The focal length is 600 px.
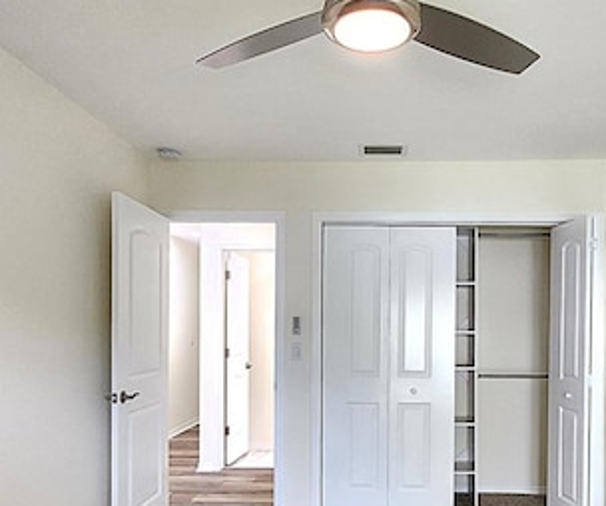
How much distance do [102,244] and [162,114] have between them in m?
0.75

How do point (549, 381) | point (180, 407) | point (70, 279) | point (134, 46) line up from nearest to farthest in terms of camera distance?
point (134, 46), point (70, 279), point (549, 381), point (180, 407)

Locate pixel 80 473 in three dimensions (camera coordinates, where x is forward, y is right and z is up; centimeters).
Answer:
(306, -108, -111)

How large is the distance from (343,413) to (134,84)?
227 centimetres

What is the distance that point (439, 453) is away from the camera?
3.76 m

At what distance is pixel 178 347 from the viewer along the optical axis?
23.9 feet

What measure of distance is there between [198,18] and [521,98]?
1450 mm

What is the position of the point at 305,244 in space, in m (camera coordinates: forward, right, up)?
(3.92, 0.04, 0.04)

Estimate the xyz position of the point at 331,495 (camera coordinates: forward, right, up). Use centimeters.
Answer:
(384, 20, -161)

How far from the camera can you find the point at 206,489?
4638mm

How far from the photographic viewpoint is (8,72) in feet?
8.77

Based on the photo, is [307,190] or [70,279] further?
[307,190]

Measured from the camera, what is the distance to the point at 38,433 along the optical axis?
2733 mm

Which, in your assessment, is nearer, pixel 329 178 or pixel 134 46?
pixel 134 46

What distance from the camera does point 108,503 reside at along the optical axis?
10.9 ft

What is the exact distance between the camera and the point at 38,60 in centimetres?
271

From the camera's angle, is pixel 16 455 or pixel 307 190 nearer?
pixel 16 455

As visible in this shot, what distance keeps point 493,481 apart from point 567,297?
1.54 meters

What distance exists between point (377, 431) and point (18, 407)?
2.13m

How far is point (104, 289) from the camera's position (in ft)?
11.2

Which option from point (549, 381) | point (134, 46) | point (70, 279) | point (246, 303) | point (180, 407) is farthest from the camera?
point (180, 407)

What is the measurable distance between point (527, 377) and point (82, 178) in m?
3.13

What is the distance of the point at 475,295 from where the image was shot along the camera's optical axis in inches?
162
